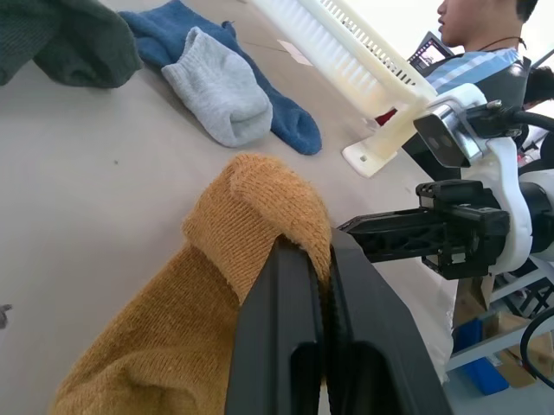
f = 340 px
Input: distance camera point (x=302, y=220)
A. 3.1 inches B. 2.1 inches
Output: A.
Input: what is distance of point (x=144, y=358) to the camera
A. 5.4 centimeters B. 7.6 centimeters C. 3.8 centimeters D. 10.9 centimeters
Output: D.
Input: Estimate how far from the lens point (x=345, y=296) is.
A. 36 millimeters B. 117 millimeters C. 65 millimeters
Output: C.
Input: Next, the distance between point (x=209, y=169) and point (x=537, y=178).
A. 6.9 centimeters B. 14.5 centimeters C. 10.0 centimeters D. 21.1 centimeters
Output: D.
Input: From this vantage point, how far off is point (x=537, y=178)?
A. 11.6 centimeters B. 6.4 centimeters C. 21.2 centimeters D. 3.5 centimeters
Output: C.
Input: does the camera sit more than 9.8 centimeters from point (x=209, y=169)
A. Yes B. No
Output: A.
